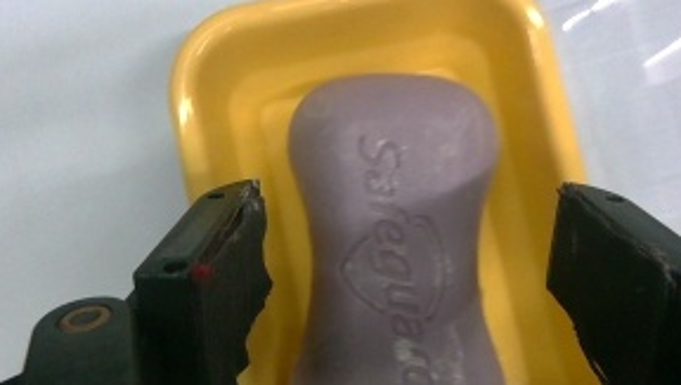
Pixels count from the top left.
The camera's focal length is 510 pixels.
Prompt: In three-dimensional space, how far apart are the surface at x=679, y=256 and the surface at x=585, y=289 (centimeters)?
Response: I'd say 1.9 centimeters.

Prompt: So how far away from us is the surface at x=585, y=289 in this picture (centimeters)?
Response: 8.6 centimeters or so.

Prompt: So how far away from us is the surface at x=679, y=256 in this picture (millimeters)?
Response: I'd estimate 70 millimeters.

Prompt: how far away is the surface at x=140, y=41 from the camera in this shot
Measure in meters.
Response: It's roughly 0.157 meters from the lens.

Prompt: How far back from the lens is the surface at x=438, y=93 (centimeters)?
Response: Looks like 9.6 centimeters.

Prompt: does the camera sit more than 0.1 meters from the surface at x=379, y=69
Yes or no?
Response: Yes.

